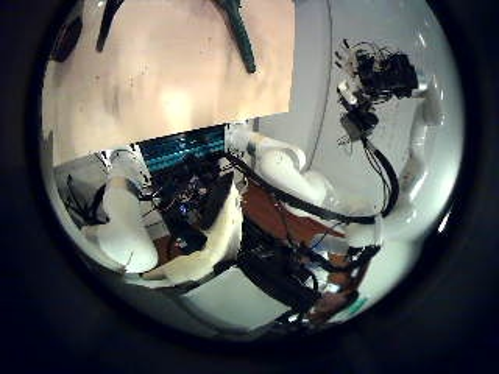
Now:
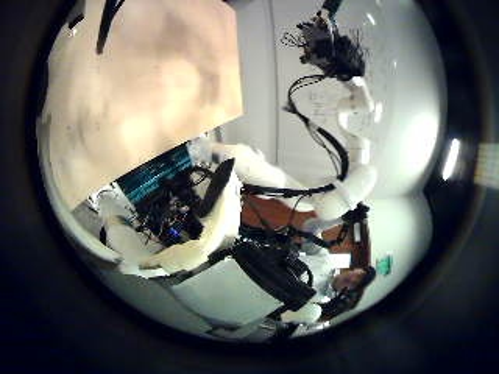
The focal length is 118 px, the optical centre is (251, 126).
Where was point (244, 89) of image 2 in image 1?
[291, 87]
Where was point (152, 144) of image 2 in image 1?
[185, 118]
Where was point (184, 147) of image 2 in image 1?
[221, 129]
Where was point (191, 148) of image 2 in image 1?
[227, 132]
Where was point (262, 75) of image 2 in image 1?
[314, 76]
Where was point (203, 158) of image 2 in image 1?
[237, 145]
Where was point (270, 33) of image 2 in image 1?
[327, 33]
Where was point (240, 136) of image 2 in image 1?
[277, 134]
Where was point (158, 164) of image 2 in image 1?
[189, 139]
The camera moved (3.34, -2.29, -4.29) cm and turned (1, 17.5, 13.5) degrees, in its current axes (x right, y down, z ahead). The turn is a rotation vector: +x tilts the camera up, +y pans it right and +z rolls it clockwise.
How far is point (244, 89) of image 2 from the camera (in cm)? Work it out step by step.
Same point in image 1: (291, 87)
Lens distortion: small
Without the rotation = (291, 87) rotated by (-1, -17.5, -13.5) degrees = (244, 87)
Disparity in y = 87 - 89 = -2 px, too small to triangulate
Depth: about 125.3 cm
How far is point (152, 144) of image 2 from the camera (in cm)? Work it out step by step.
Same point in image 1: (185, 118)
Lens distortion: too large to triangulate
Depth: about 29.9 cm
